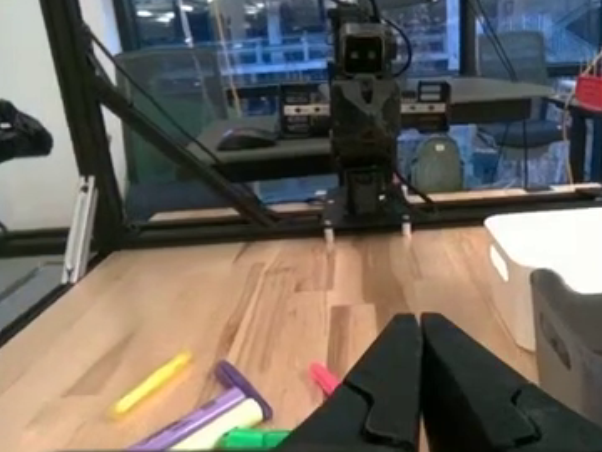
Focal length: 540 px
Q1. Tell which is farther away: the spot at (470, 344) or the spot at (335, 256).
A1. The farther one is the spot at (335, 256).

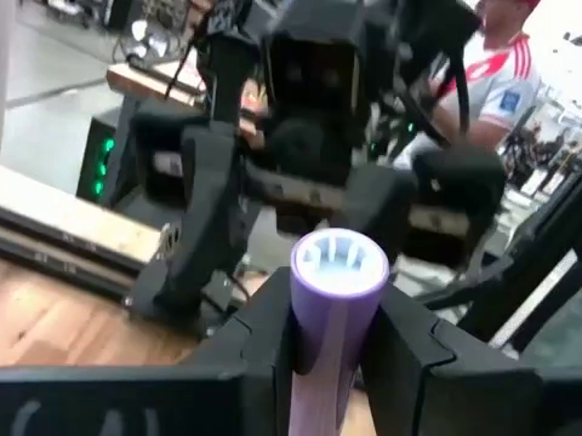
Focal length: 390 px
Q2. Tell which is farther away: the spot at (552, 17) or the spot at (324, 113).
A2. The farther one is the spot at (552, 17).

